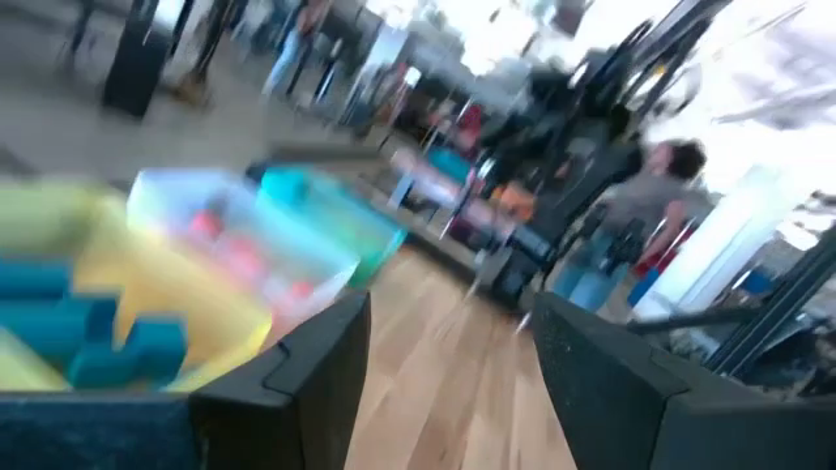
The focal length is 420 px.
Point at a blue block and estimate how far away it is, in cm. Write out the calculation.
Position in the image: (33, 280)
Edges: (35, 298), (36, 261)
Size in pixels = √((36 - 35)² + (298 - 261)²) = 37 px
Real size ≈ 2.3 cm
Distance from the camera = focal length · real size / size in pixels = 420 · 2.3 / 37 = 26.1 cm
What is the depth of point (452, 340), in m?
0.55
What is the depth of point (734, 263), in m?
3.25
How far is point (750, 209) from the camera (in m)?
3.21
